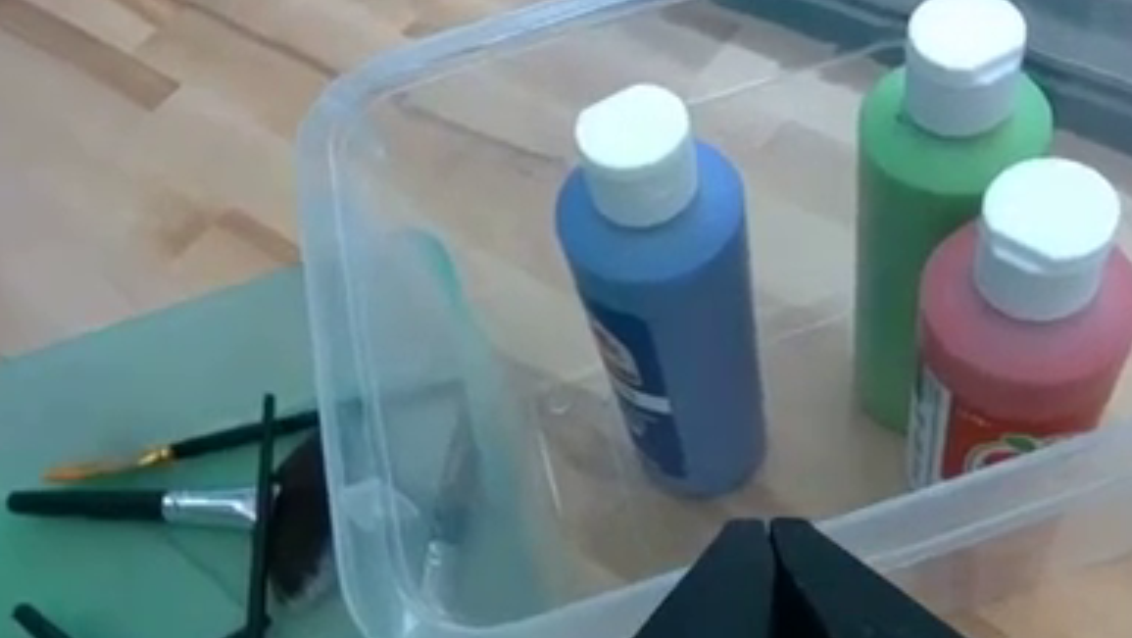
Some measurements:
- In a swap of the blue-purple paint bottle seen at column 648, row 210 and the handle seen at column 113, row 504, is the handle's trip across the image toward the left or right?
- right
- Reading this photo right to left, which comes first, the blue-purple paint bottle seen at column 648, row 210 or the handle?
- the blue-purple paint bottle
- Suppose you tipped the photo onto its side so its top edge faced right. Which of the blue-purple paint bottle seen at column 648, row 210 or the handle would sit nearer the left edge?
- the handle
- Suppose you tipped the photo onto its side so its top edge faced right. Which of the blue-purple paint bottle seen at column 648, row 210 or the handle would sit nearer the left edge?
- the handle
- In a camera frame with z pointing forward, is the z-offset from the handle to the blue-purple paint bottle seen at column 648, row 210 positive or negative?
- negative
